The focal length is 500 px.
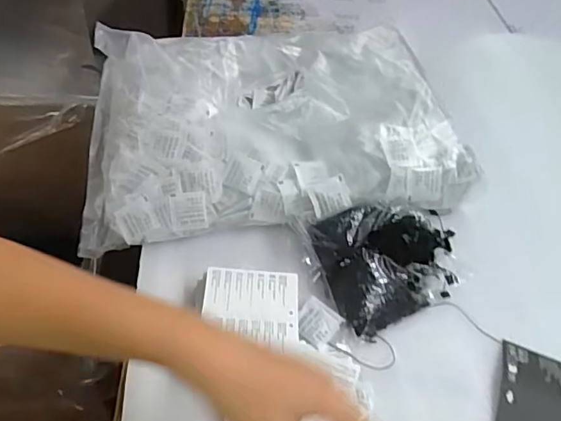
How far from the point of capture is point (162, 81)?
615mm

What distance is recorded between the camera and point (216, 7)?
3.058ft

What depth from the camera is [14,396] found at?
0.704 metres

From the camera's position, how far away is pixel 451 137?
604 millimetres

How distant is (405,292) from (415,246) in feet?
0.158

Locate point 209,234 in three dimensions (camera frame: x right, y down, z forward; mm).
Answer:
(-80, 26, 552)

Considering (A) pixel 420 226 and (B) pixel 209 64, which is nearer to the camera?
(A) pixel 420 226

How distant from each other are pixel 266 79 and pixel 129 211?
0.260 m

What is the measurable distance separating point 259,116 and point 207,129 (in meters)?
0.067

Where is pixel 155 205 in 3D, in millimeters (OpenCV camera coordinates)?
(-136, -5, 536)

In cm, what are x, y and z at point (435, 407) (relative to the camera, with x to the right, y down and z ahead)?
(13.8, 17.6, 46.9)

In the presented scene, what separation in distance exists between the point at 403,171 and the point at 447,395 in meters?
0.234

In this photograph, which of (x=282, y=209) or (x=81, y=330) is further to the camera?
(x=282, y=209)

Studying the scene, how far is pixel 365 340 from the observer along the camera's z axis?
499mm

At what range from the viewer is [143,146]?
1.844 ft

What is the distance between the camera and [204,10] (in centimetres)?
91.9

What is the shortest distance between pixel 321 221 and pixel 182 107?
215 mm

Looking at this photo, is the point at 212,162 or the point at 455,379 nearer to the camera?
the point at 455,379

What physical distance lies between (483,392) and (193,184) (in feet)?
1.127

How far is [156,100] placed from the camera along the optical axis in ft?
1.926

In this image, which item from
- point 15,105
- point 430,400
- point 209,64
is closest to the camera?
point 430,400

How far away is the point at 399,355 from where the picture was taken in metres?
0.496

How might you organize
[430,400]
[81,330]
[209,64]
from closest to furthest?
[81,330]
[430,400]
[209,64]
